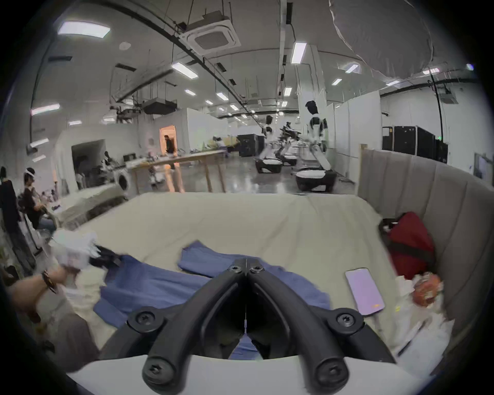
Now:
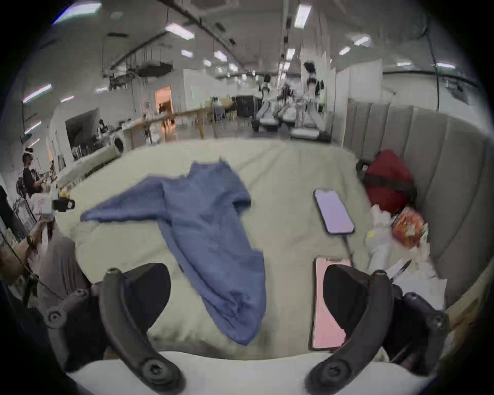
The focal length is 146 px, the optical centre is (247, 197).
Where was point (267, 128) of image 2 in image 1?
[271, 168]
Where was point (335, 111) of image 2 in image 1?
[336, 146]
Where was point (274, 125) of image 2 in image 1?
[277, 165]
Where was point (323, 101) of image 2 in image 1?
[325, 138]
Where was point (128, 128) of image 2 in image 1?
[132, 167]
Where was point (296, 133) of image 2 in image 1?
[303, 174]
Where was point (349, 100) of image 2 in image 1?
[362, 146]
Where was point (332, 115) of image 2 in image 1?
[334, 151]
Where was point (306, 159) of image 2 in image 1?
[328, 223]
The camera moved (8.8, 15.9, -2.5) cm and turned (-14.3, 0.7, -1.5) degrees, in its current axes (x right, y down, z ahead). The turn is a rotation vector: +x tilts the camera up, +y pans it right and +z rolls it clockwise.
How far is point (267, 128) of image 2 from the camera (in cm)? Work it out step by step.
In image 1: (271, 168)
Lens distortion: too large to triangulate
Depth by eye ≈ 345.5 cm
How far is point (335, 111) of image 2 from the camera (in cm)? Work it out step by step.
In image 1: (336, 146)
Lens distortion: too large to triangulate
Depth by eye ≈ 284.1 cm
